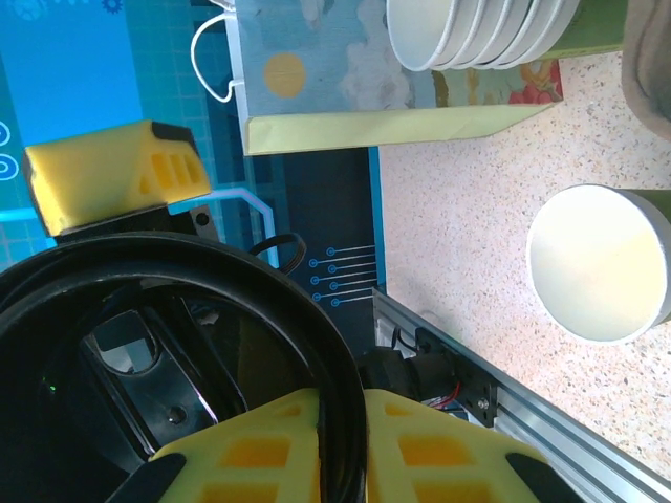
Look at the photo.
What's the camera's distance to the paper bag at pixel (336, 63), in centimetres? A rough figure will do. 30 cm
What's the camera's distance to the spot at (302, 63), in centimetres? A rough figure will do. 29 cm
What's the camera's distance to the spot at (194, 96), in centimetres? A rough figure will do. 73 cm
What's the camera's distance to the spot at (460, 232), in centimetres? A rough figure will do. 54 cm
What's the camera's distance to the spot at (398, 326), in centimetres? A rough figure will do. 78 cm
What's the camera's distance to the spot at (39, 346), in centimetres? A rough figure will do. 10 cm
